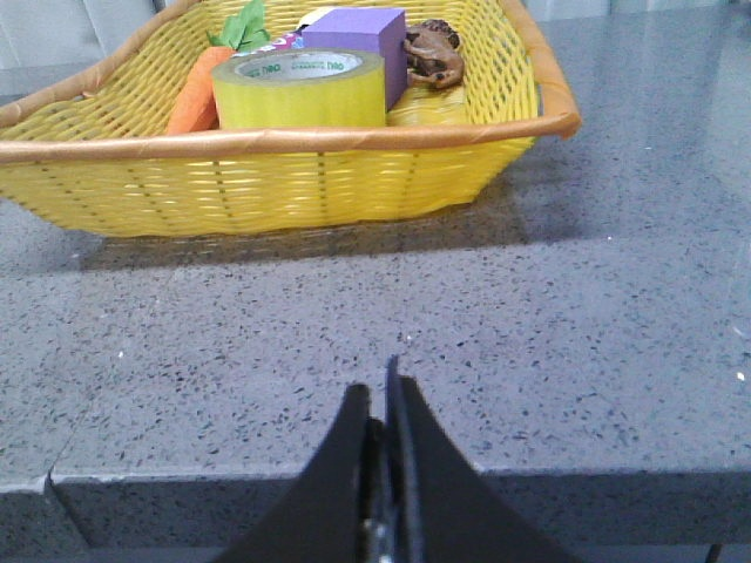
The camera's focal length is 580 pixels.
With respect to the gripper tips, the lateral displacement of the toy carrot at (197, 85) is 14 centimeters to the left.
Measured from the fingertips in the gripper frame, the yellow basket at (293, 176) lies 4 centimeters to the left, 2 centimeters up and 17 centimeters forward.
The lateral correction needed for the purple box at (358, 38) is to the left.
The forward distance from the fingertips along the tool axis to the toy carrot at (197, 85) is 36 centimeters.
In the wrist view, the vertical jog that puts the tool tip in line with the toy carrot at (197, 85) is 5 centimeters up.
In the gripper's forward direction, the gap from the tips to the purple box at (358, 38) measures 34 centimeters.
